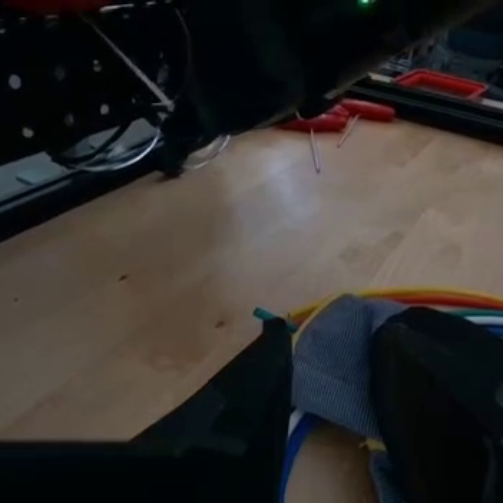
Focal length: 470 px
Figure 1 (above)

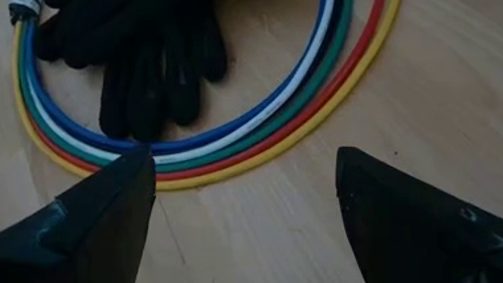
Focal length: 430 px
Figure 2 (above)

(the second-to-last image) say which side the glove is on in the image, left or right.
right
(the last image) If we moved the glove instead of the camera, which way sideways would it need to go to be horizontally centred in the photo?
right
